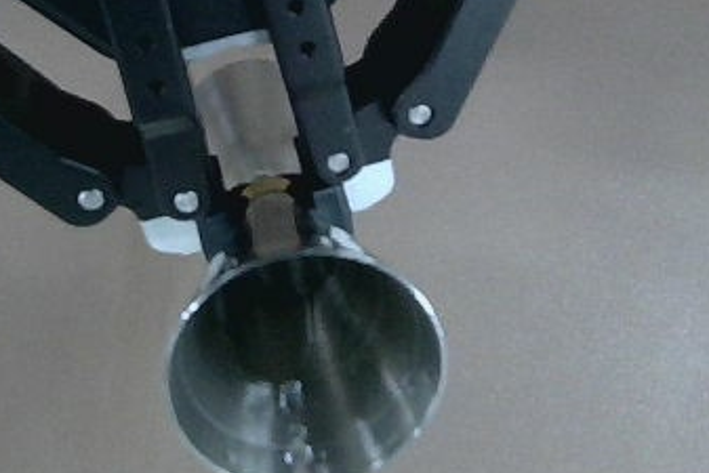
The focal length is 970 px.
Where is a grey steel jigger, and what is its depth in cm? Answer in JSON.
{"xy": [306, 360], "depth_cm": 17.9}
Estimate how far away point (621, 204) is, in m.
0.372
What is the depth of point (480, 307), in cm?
37.7
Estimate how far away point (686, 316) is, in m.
0.383
